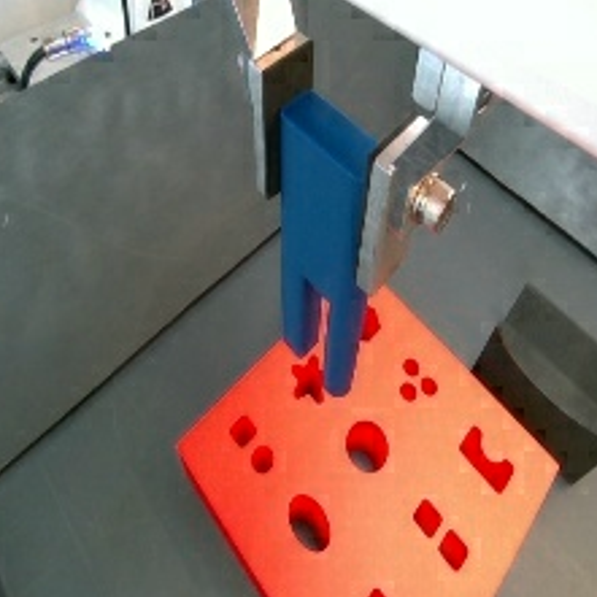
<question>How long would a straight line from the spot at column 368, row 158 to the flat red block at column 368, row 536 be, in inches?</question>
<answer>Around 10 inches</answer>
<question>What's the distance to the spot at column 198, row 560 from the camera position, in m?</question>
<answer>Around 0.35 meters</answer>
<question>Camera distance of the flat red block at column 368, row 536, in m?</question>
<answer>Around 0.32 meters</answer>
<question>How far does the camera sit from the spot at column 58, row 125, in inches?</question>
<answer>Around 15 inches</answer>
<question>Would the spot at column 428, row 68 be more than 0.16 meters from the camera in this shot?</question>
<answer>Nope</answer>
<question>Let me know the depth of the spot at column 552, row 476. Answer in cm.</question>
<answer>Around 35 centimeters</answer>
